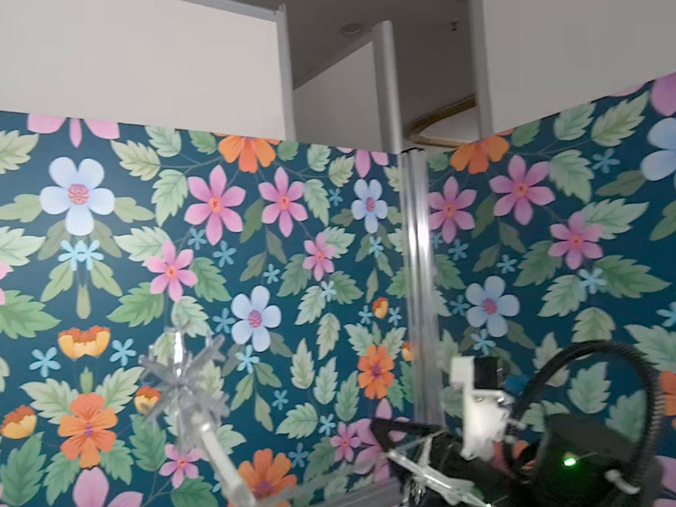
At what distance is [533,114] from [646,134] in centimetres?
17.6

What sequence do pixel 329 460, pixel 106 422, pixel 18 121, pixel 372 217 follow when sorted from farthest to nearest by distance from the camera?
1. pixel 372 217
2. pixel 329 460
3. pixel 106 422
4. pixel 18 121

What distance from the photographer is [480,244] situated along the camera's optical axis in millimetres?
854

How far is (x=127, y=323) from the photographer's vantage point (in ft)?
1.86

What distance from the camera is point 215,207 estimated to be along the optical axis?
2.177ft

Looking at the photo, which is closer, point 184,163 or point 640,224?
point 184,163

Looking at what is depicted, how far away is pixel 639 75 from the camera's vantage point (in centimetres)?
75.1

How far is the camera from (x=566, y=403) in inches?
30.40

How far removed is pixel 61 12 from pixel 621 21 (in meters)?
0.77

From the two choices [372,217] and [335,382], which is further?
[372,217]

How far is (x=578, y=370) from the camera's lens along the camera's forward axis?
759 millimetres

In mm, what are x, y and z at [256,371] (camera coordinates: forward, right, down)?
(692, -123, 162)

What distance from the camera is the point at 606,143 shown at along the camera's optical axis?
729mm

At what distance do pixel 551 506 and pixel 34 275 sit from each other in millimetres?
539

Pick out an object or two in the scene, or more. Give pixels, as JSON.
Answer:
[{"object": "star", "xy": [184, 379]}]

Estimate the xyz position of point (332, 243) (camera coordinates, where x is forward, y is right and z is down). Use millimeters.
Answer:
(806, -18, -14)

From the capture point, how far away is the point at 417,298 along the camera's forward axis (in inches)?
35.93

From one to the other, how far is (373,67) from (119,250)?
0.68 meters
